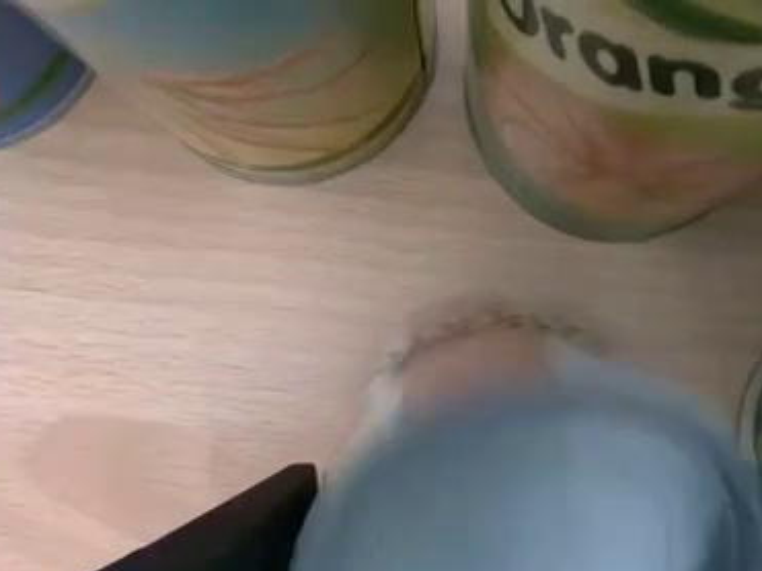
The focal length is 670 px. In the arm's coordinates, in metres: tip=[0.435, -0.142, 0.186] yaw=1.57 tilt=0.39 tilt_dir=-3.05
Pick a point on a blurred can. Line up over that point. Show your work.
Blurred can: at (535, 555)
Going straight down, the gripper lands at: (526, 485)
Error right in the image ≈ 0.000 m
Error up in the image ≈ -0.007 m
Image right, in the arm's axes = (cos(yaw), sin(yaw)) = (cos(1.57), sin(1.57)) = (0.001, 1.000)
Image up, in the arm's axes = (-sin(yaw), cos(yaw)) = (-1.000, 0.001)
Move = error right · image right + error up · image up = 0.000 · (0.001, 1.000) + (-0.007) · (-1.000, 0.001) = (0.007, 0.000) m
New position = tip + move = (0.435, -0.142) + (0.007, 0.000) = (0.442, -0.142) m
Distance to move = √(0.007² + 0.000²) = 0.007 m
Lined up to begin with (within 0.02 m)? 0.007 < 0.02, so yes
